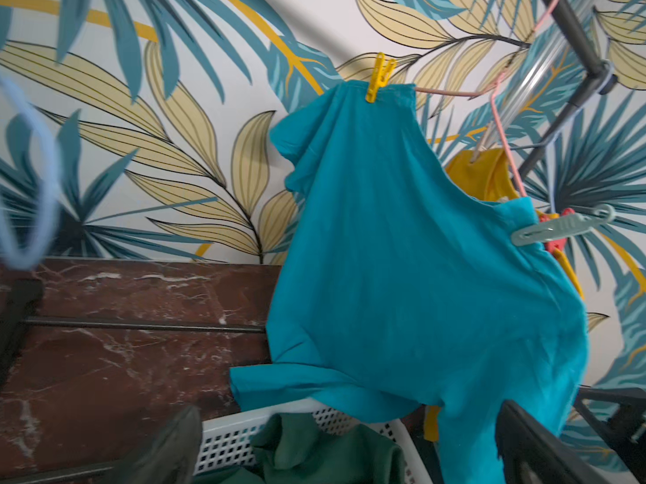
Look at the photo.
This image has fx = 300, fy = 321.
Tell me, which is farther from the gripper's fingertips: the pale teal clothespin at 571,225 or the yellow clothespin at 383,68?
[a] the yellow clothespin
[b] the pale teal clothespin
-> a
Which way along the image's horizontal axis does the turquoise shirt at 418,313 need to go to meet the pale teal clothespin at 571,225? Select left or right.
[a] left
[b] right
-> b
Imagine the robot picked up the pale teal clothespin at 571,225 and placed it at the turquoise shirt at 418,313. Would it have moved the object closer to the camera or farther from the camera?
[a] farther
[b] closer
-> a
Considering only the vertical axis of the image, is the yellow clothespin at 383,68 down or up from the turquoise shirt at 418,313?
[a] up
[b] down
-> a
